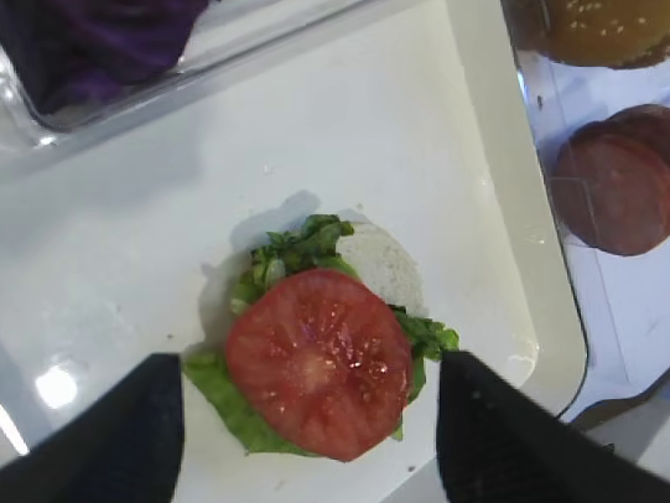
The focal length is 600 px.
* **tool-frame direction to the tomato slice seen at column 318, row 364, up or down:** down
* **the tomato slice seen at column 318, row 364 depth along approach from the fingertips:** 10 centimetres
